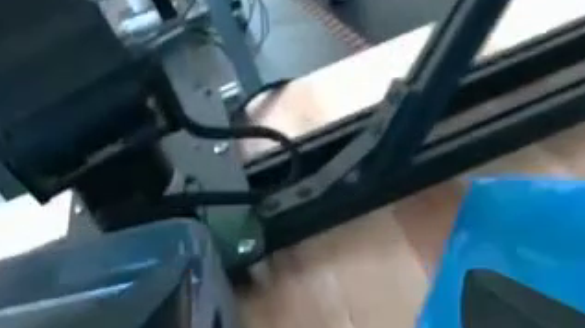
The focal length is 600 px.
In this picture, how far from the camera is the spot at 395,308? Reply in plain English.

Close to 25.8 centimeters.

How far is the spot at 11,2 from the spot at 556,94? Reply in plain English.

That's roughly 25.5 centimeters.

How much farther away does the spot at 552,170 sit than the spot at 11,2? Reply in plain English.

The gap is 4.2 centimeters.

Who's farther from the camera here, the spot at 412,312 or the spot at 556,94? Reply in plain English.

I think the spot at 556,94.

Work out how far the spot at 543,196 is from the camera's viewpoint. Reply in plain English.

I'd estimate 26.6 centimeters.

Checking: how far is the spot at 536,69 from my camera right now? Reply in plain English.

Somewhere near 31.8 centimeters.

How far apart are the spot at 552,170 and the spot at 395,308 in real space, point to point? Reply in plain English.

About 10.5 centimeters.

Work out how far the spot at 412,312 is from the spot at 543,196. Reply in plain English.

I'd say 7.9 centimeters.

